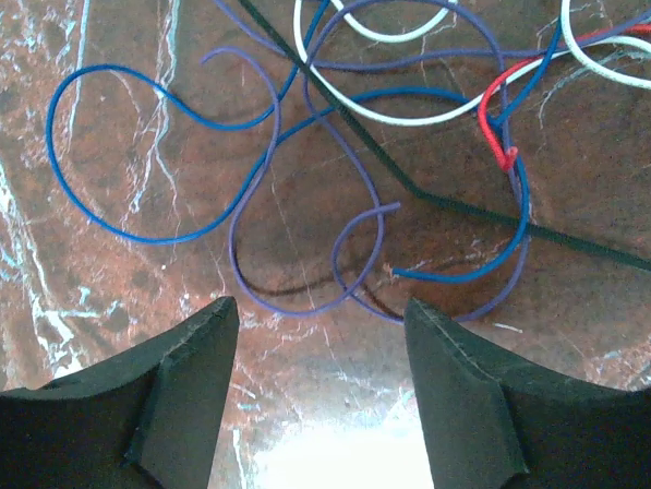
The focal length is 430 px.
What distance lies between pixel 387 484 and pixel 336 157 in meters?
0.129

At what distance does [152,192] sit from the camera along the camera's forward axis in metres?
0.175

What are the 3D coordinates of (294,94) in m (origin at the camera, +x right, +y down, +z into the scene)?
(-0.011, -0.054, 0.154)

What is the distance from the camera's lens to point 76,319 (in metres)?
0.196

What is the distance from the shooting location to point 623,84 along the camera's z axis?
128 millimetres

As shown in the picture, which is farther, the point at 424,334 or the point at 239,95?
the point at 239,95

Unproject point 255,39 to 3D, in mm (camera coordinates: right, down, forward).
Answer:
(-25, -74, 155)

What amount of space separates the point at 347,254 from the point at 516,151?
0.217 ft

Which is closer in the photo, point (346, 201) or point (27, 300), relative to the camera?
point (346, 201)

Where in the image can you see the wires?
(386, 120)

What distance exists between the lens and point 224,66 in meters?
0.159

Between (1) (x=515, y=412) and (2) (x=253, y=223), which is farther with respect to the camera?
(2) (x=253, y=223)

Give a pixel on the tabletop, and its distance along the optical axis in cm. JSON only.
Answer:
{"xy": [101, 306], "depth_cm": 19.1}

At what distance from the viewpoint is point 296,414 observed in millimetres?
174

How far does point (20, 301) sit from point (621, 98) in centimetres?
25.8

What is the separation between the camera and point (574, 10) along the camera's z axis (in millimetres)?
129

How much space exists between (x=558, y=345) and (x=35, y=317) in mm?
227

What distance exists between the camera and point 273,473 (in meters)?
0.181

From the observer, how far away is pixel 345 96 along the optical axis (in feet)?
0.491
